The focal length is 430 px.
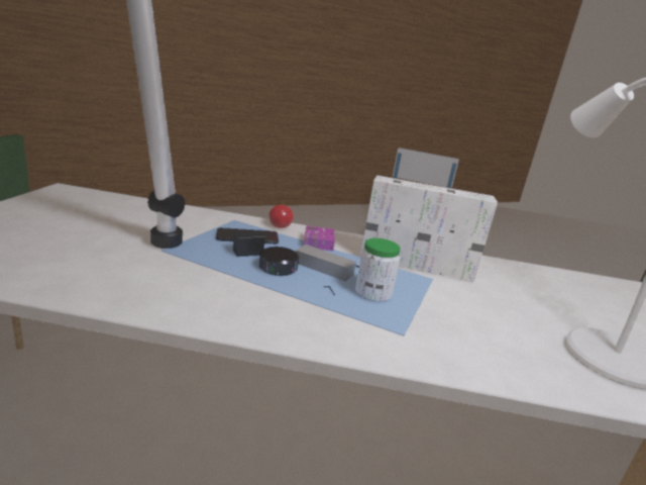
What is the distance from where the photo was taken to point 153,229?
0.949 m

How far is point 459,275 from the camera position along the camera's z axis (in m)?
1.004

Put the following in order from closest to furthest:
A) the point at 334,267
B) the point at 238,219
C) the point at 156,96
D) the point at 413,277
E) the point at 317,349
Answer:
the point at 317,349, the point at 156,96, the point at 334,267, the point at 413,277, the point at 238,219

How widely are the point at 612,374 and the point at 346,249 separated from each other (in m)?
0.603

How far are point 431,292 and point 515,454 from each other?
3.820ft

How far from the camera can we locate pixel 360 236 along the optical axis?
46.88 inches

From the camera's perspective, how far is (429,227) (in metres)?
0.981

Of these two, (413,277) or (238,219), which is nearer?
(413,277)

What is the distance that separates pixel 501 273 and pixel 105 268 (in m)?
0.907

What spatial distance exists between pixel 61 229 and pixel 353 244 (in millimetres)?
695

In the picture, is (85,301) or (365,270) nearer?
(85,301)

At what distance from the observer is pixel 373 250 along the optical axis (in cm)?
81.5

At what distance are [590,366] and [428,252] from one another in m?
0.391

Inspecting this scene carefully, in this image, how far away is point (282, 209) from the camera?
44.79 inches

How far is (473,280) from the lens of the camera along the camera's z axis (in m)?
1.001

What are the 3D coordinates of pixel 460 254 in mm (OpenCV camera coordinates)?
(316, 27, 986)

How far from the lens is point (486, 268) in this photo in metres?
1.100

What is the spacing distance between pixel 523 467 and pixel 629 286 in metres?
0.899

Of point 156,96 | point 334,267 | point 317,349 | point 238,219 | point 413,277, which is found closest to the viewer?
point 317,349

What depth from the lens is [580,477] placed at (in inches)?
63.77

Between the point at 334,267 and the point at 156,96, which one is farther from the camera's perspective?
the point at 334,267

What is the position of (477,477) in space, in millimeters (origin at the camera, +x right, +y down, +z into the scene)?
(562, 851, 1558)

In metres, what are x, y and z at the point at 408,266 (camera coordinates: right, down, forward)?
(0.203, 0.057, 1.023)
